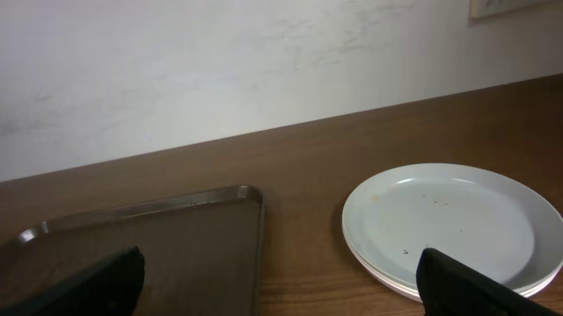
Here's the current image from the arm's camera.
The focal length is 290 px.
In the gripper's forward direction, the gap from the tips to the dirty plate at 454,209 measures 18.8 centimeters.
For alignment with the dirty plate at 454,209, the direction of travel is right.
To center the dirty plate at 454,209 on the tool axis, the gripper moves 19.0 centimeters to the right and 11.0 centimeters down.
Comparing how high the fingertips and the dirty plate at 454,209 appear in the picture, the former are lower.
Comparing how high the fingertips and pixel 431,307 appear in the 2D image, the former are higher.
